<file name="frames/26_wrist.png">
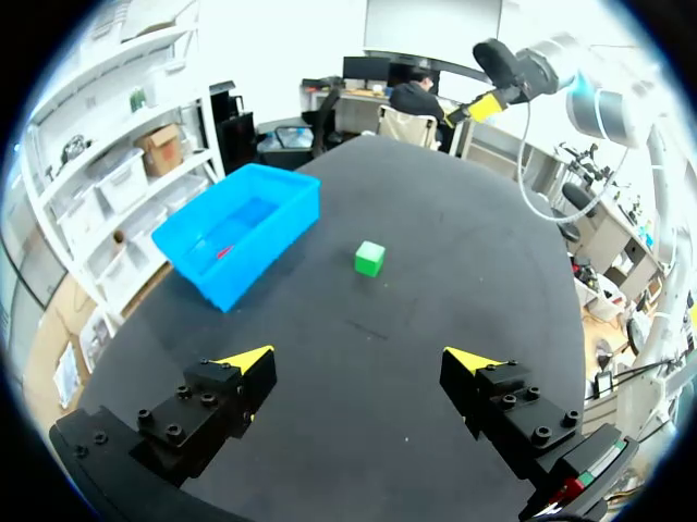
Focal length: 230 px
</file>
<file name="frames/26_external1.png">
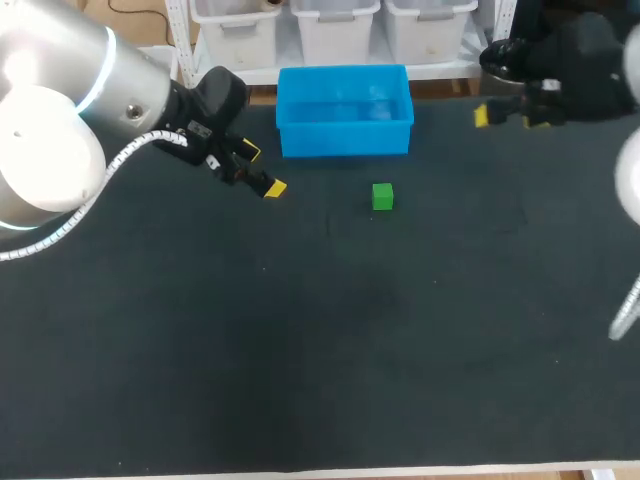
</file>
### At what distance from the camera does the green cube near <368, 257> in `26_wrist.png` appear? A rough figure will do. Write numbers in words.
Twenty-eight centimetres.

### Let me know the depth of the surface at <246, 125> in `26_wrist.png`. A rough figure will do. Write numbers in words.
One hundred thirty centimetres.

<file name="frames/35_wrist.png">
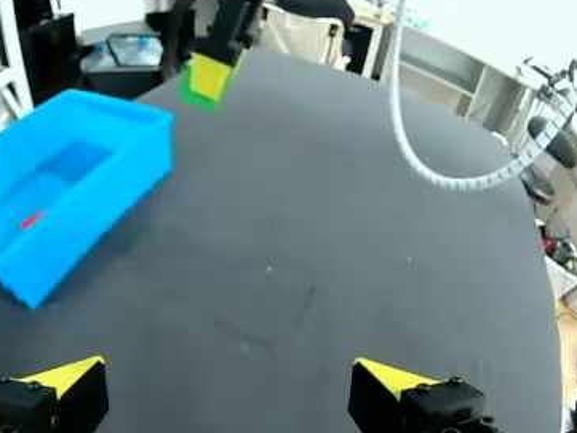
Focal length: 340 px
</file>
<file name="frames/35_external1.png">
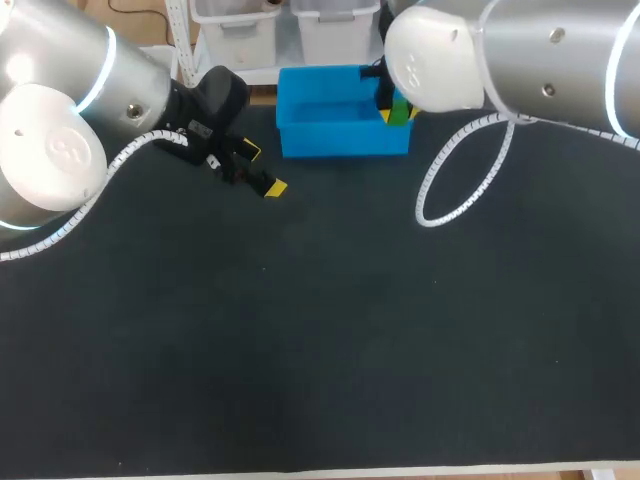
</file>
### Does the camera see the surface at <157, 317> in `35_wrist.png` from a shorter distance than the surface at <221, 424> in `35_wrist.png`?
No.

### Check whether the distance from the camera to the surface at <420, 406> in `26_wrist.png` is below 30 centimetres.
Yes.

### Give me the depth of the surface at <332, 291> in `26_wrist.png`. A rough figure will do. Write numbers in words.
Twenty-eight centimetres.

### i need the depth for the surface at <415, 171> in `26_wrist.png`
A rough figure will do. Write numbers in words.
Fifty-four centimetres.

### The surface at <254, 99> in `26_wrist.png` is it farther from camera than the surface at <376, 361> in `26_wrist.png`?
Yes.

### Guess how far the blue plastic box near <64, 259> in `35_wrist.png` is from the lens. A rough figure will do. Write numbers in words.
Twenty-three centimetres.

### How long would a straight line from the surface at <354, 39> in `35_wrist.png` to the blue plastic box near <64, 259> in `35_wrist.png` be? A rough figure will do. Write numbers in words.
Two hundred thirty-three centimetres.

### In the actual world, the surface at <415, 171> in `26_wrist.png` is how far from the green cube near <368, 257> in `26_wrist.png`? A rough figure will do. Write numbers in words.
Thirty-seven centimetres.

